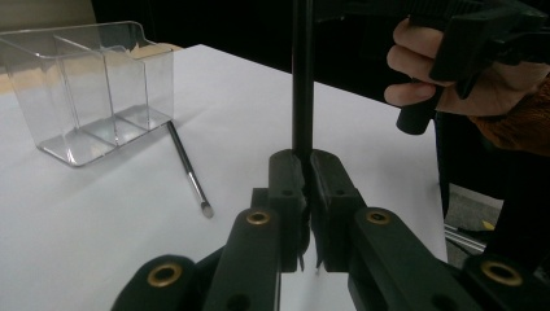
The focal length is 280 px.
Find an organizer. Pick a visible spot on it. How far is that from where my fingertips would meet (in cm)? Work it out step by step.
Where the fingertips would meet: at (299, 174), depth ≈ 11.4 cm
Organizer: at (90, 73), depth ≈ 22.1 cm
Ahead = object depth − fingertip depth = 22.1 − 11.4 = 10.7 cm
Right of the fingertips ≈ -15.6 cm
Down from the fingertips ≈ -7.3 cm
Straight-line distance = √(ahead² + right² + down²) = √(10.7² + (-15.6)² + (-7.3)²) = 20.3 cm
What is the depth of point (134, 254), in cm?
19.5
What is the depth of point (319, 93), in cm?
50.2
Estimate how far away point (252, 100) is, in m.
0.432
